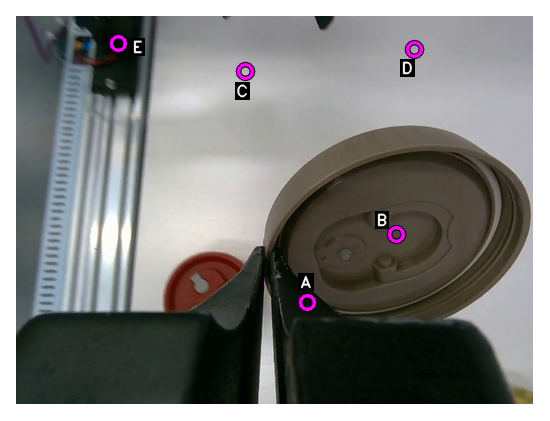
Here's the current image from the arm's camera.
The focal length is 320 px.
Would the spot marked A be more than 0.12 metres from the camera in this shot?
no
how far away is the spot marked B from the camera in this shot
0.154 metres
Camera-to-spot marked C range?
0.506 metres
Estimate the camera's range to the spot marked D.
0.511 metres
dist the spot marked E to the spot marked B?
0.531 metres
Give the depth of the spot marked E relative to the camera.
0.491 metres
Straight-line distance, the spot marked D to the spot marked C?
0.278 metres
